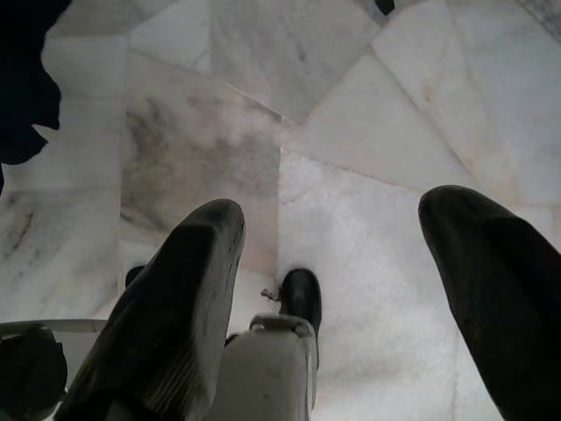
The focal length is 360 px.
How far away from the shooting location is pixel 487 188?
600 mm

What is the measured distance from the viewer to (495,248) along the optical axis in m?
0.066

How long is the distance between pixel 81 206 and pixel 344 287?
50.7cm

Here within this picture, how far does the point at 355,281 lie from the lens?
24.08 inches

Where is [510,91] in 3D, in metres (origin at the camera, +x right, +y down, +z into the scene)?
(0.388, -0.197, 0.594)

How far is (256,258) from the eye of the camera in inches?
24.61

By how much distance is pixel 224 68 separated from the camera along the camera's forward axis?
2.076ft

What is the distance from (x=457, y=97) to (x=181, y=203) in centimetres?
51.8

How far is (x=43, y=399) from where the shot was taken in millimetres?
323

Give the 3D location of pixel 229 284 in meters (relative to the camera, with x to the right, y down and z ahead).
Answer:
(-0.013, 0.018, 0.082)

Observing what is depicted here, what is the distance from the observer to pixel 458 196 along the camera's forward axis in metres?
0.089

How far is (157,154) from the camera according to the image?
2.098 feet

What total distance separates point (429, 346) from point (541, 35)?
561 mm

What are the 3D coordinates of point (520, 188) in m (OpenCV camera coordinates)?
(0.406, -0.032, 0.598)

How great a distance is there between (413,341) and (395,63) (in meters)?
0.487

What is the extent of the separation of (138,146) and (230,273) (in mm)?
627

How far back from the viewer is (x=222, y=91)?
0.632m

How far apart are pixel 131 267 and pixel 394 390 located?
0.522 meters
